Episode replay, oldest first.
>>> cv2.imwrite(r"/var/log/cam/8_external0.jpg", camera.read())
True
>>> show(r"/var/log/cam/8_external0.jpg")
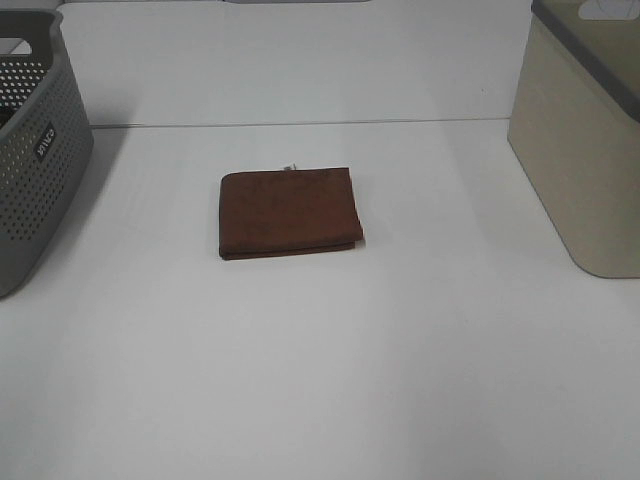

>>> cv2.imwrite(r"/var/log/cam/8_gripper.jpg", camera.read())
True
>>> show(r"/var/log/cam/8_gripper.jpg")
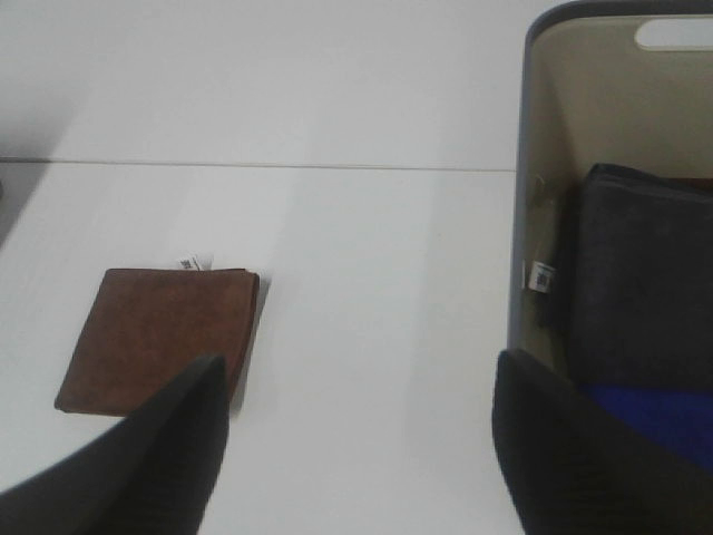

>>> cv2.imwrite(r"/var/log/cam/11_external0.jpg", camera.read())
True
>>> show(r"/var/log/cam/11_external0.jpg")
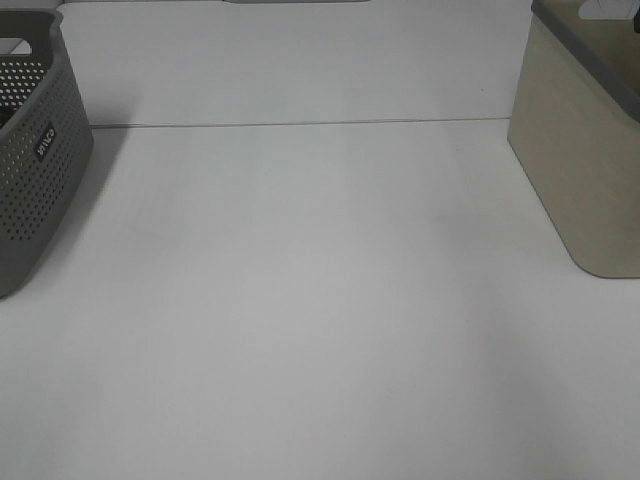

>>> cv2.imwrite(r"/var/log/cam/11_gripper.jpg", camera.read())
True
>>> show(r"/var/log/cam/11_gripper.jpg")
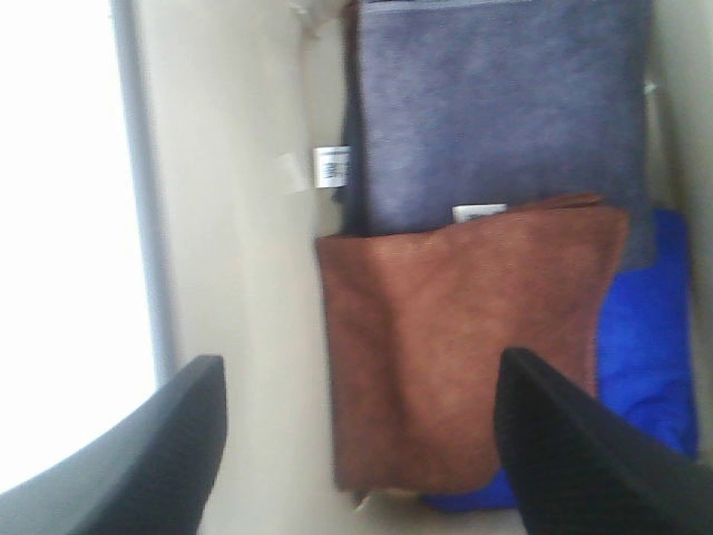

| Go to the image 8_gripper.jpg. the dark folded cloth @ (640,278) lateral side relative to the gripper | right |
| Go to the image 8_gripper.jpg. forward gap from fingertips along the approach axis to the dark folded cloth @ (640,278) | 31.2 cm |
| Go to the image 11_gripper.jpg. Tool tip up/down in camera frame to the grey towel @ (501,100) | up |
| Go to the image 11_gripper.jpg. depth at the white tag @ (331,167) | 37.4 cm |
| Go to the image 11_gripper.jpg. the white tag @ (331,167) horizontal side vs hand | left |
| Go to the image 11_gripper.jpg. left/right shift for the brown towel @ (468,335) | right by 6.8 cm |
